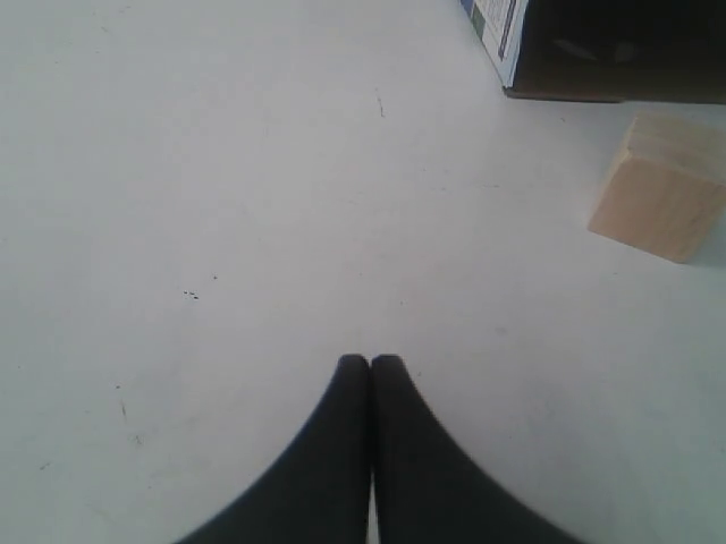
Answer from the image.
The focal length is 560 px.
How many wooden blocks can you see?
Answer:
Just one
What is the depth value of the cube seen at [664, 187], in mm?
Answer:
319 mm
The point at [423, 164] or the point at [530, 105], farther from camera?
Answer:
The point at [530, 105]
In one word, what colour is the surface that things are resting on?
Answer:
White
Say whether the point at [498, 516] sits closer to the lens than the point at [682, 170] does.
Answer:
Yes
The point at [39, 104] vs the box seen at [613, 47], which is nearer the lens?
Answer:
The point at [39, 104]
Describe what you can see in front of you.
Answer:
I see a pale, scuffed surface with a few dark marks on it. A light wooden block sits at the right, next to a dark, box-like object with a white and blue side that is cut off by the top edge. My dark gripper is visible at the bottom.
